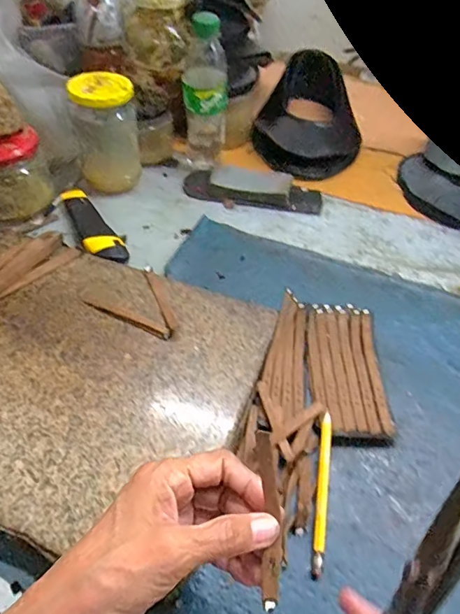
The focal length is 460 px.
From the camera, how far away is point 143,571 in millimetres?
219

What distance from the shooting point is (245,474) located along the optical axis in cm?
26.8

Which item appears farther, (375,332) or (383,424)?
(375,332)

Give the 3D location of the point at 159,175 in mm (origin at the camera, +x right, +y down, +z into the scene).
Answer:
(-96, -178, 624)

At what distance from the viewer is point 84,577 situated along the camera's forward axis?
0.709ft

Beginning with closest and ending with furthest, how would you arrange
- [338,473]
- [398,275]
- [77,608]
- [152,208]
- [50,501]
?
1. [77,608]
2. [50,501]
3. [338,473]
4. [398,275]
5. [152,208]

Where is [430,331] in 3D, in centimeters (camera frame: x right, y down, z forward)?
(20.3, 2.5, 46.8)

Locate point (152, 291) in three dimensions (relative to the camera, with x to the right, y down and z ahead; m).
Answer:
(-0.077, -0.015, 0.458)

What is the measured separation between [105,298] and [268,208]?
0.247 meters

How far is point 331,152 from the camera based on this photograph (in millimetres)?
662

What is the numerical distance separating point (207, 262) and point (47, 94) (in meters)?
0.283

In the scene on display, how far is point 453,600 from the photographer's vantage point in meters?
0.325

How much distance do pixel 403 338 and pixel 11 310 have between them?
1.246 feet

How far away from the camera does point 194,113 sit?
0.585m

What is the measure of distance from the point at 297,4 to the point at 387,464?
51.57 inches

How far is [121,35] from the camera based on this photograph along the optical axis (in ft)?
1.981

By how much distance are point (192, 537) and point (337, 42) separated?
1.456 meters

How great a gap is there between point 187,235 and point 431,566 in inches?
16.49

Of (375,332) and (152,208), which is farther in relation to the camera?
(152,208)

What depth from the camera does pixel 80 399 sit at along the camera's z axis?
378 millimetres

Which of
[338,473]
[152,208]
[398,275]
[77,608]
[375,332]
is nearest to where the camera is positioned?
[77,608]

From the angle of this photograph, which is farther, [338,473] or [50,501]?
[338,473]

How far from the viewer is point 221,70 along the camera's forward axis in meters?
0.554
